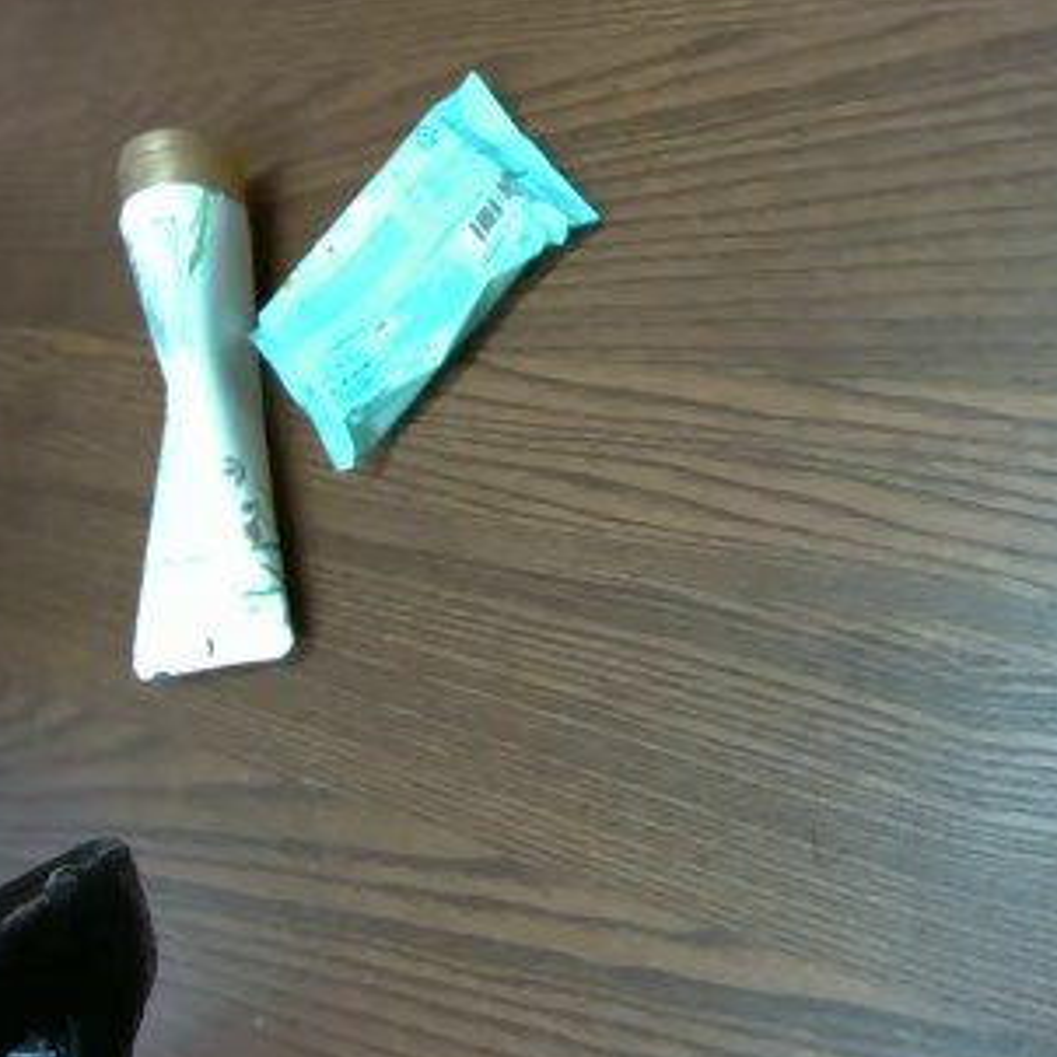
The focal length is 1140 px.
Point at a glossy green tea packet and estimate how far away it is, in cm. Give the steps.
Position in the image: (467, 204)
Opposite edges: (290, 391), (533, 144)
Apparent size = sqrt((533 - 290)^2 + (391 - 144)^2) = 346 px
Real size: about 12.5 cm
Distance = focal length * real size / apparent size = 1140 * 12.5 / 346 = 41.2 cm
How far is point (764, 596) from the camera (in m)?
0.34
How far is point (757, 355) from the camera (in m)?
0.35
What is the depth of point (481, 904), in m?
0.36
